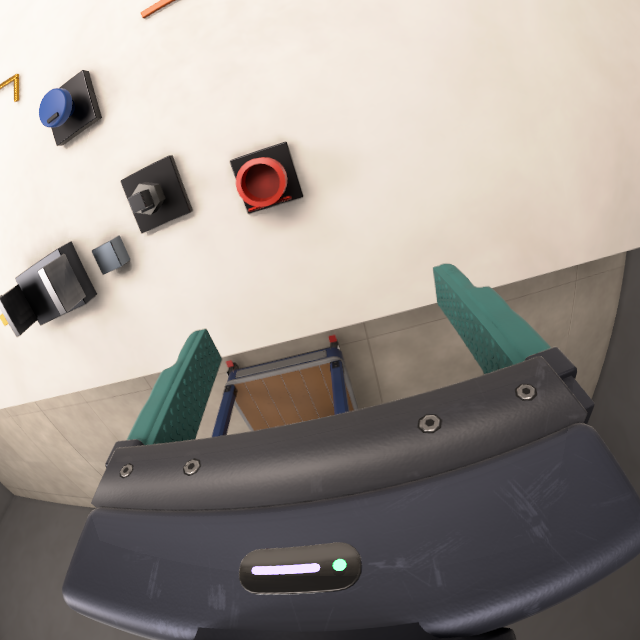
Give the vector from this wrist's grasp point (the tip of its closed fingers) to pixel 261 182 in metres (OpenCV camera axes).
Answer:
(-0.082, -0.189, 0.269)

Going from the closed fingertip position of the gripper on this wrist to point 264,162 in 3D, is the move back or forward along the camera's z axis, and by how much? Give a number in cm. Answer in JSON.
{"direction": "forward", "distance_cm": 22.7}

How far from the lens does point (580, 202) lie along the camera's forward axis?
470 millimetres

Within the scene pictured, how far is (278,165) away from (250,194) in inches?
2.49

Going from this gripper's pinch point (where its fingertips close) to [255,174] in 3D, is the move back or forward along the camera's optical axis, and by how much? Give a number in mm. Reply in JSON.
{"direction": "forward", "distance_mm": 263}

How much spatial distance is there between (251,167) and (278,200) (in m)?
0.062

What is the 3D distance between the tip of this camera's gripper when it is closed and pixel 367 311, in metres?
0.436

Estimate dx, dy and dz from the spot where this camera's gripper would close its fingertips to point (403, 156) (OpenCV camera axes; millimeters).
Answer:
(128, -248, 293)

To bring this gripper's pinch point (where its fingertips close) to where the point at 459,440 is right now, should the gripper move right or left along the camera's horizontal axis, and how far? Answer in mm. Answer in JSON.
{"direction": "right", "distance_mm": 24}

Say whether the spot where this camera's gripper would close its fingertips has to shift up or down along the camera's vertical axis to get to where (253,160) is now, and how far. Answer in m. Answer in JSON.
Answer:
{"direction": "up", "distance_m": 0.202}

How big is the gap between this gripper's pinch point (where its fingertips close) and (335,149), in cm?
38.3

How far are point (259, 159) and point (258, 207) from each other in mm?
69

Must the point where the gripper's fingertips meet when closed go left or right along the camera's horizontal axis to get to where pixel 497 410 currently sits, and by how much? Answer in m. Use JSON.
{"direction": "right", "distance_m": 0.033}

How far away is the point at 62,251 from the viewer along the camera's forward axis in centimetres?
45.4

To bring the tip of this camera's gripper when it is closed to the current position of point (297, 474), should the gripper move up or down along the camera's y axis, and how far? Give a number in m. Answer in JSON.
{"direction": "down", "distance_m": 0.030}

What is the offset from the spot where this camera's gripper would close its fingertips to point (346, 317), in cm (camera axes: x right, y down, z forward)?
(4.7, -0.2, 43.2)

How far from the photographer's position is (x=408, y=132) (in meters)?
0.427

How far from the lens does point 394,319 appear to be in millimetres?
1451

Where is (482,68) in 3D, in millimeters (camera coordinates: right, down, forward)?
(258, -400, 364)

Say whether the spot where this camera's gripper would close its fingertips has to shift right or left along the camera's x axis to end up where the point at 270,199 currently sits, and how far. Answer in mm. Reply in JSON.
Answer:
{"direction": "left", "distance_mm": 65}
